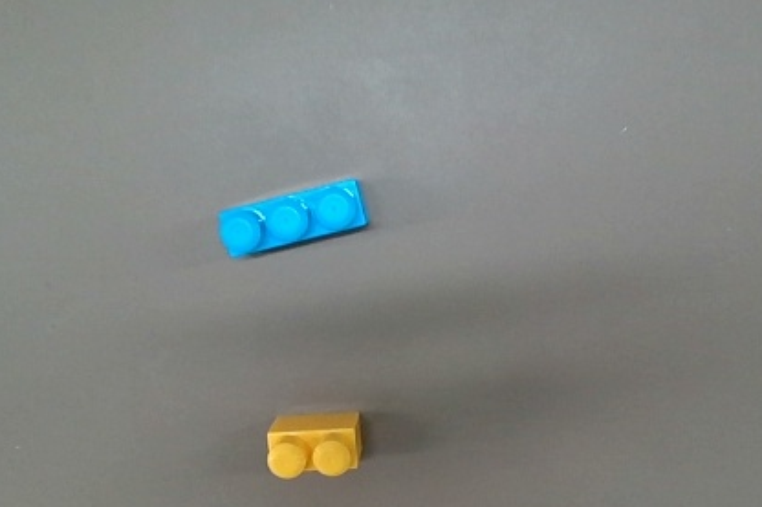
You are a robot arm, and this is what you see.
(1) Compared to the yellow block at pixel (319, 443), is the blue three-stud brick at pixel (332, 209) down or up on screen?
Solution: up
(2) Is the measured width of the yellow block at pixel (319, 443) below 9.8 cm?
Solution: yep
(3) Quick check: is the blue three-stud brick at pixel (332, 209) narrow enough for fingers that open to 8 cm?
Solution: yep
